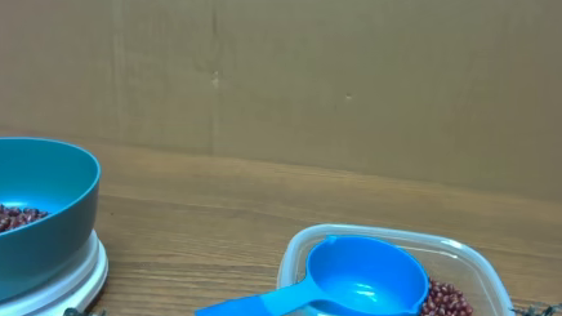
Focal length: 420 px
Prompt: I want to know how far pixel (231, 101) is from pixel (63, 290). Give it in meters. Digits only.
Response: 0.360

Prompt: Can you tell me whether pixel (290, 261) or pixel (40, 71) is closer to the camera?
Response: pixel (290, 261)

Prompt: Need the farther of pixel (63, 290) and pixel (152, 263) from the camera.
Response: pixel (152, 263)

